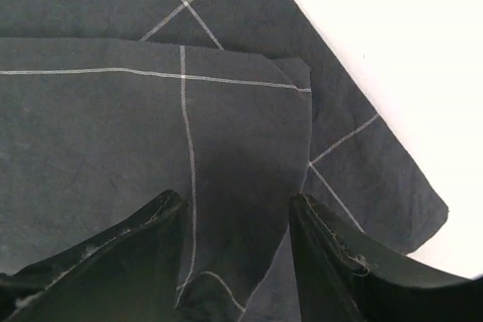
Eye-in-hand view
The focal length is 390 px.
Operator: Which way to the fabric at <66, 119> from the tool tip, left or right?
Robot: left
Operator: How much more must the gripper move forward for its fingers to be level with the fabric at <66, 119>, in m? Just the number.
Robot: 0.028
